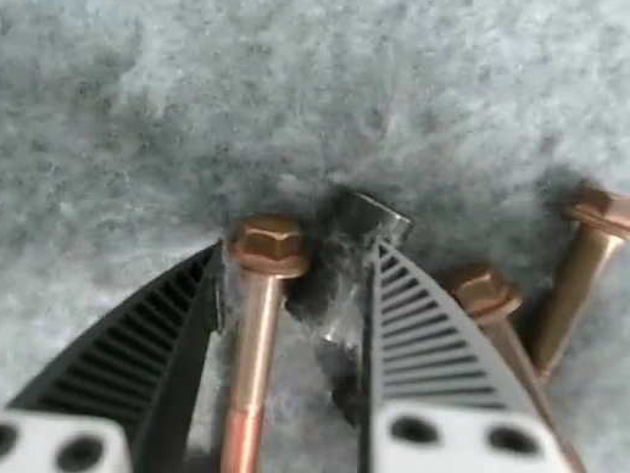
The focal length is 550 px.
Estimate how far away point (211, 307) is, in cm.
12.1
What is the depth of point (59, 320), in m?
0.133
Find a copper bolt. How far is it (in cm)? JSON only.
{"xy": [268, 249], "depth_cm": 12.1}
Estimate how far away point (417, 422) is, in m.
0.075
